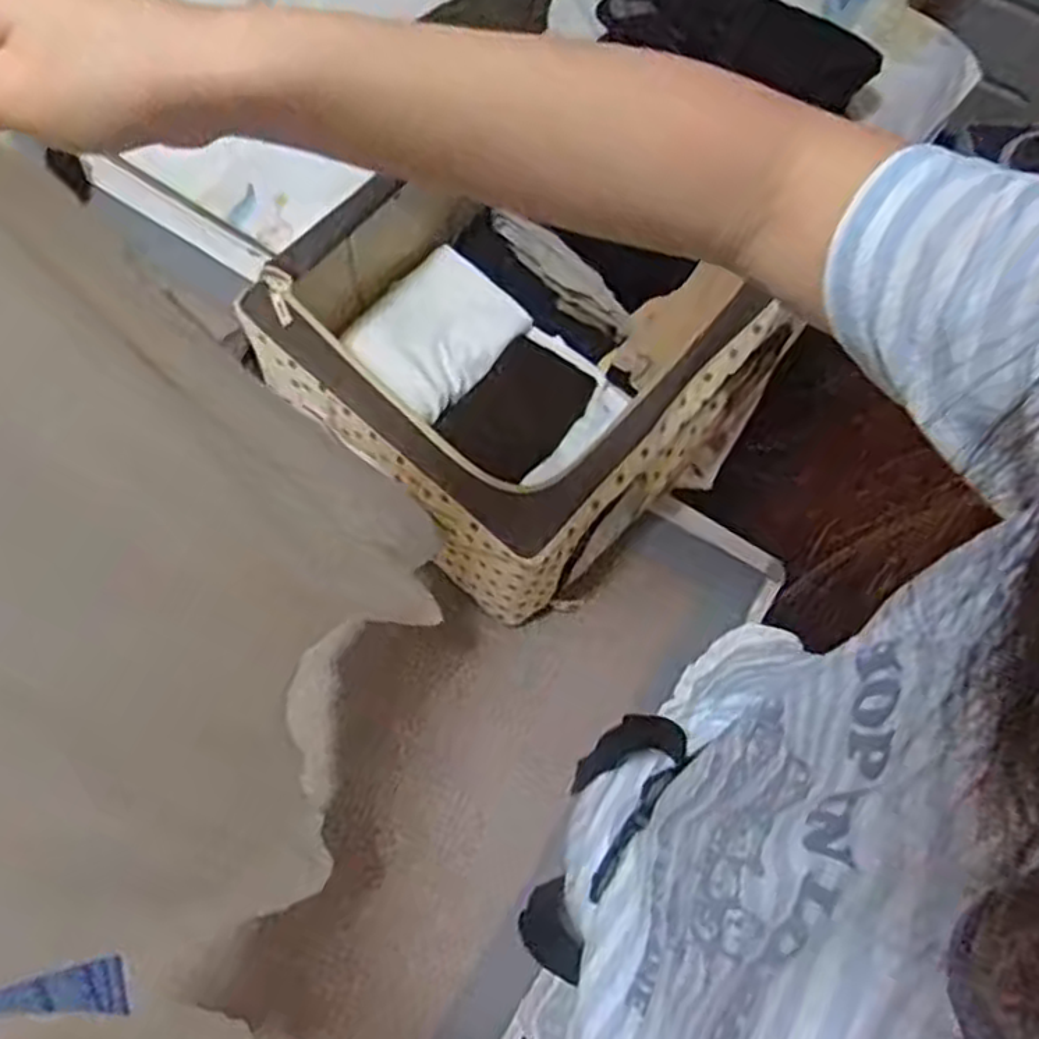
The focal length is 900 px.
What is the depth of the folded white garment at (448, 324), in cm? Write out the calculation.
Opposite edges: (488, 278), (381, 386)
Physical size: about 18.1 cm
Size in pixels = sqrt((488 - 381)^2 + (386 - 278)^2) = 152 px
Depth = focal length * physical size / size in pixels = 900 * 18.1 / 152 = 107.2 cm
